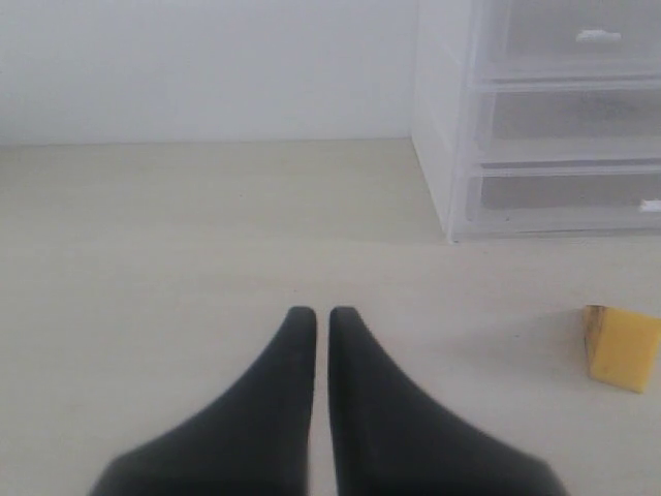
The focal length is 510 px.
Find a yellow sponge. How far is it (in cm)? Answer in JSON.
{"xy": [622, 348], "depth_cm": 32.6}
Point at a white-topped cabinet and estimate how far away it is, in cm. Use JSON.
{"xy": [444, 155], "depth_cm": 48.2}
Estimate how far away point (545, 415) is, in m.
0.316
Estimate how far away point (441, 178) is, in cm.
49.6
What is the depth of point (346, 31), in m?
0.614
